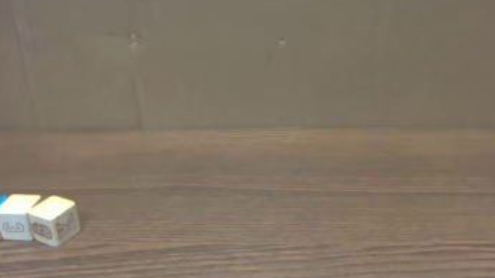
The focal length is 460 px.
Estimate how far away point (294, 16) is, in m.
0.570
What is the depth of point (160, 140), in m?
0.608
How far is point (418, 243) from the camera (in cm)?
40.5
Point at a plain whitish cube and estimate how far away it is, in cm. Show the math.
Location: (53, 217)
Edges: (48, 198), (60, 244)
Size in pixels = √((60 - 48)² + (244 - 198)²) = 48 px
Physical size ≈ 4.2 cm
Depth = focal length · physical size / size in pixels = 460 · 4.2 / 48 = 40.2 cm
